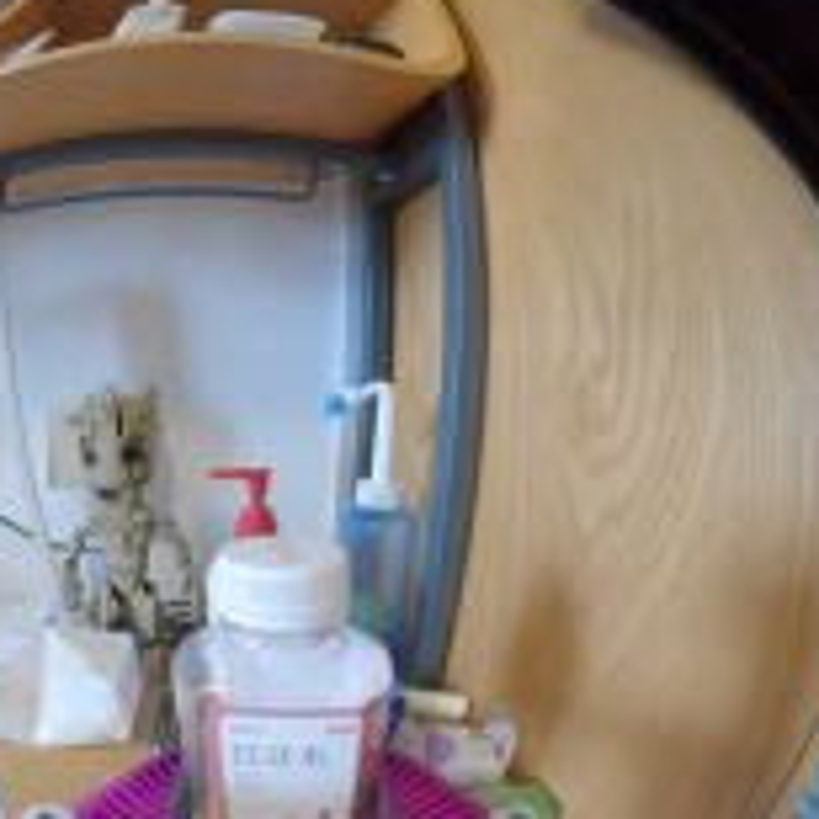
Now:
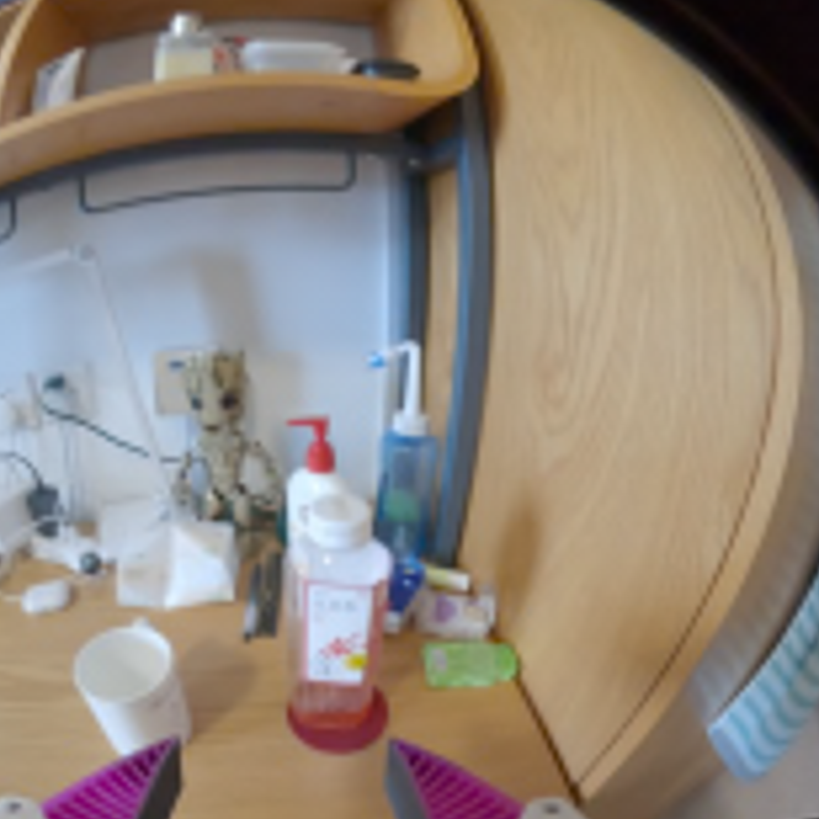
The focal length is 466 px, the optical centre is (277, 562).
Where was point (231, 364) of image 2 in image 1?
[138, 403]
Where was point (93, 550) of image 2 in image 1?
out of view
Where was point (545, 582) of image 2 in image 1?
[595, 690]
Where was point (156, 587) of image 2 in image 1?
[23, 714]
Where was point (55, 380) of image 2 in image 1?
out of view
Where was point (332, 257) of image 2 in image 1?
[279, 301]
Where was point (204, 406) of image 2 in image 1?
[99, 461]
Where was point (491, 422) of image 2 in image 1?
[493, 481]
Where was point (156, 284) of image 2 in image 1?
[68, 322]
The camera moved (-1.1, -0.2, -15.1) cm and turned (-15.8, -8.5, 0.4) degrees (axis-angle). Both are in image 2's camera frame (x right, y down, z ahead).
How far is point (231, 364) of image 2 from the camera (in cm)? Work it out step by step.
Match in image 1: (138, 403)
Lens distortion: too large to triangulate
Depth by eye: about 43.0 cm
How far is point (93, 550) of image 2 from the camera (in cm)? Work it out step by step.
Match in image 1: out of view, so can't triangulate
Depth by eye: about 55.4 cm
